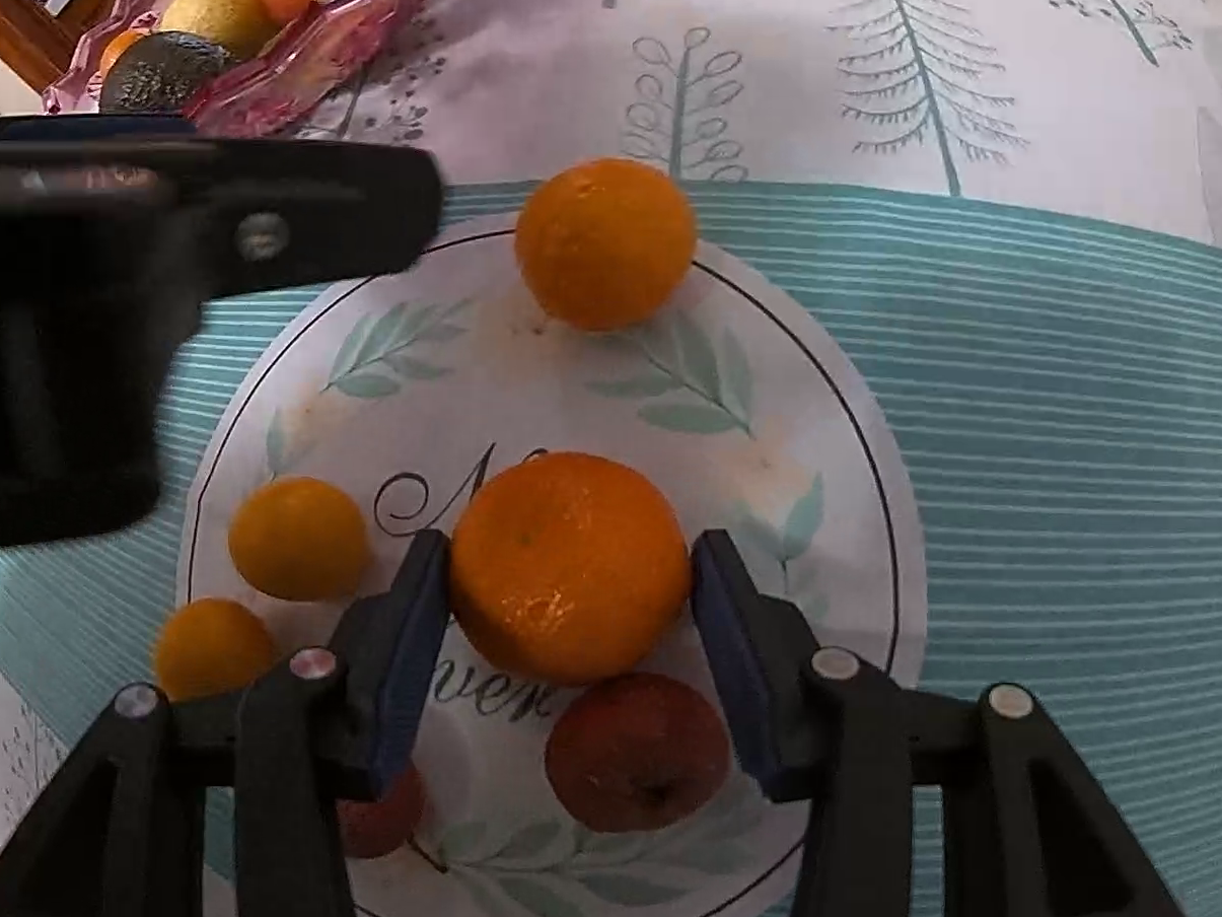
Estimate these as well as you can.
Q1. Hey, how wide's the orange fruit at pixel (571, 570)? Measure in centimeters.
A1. 4.3 centimeters

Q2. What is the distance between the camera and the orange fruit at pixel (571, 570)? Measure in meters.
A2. 0.098 meters

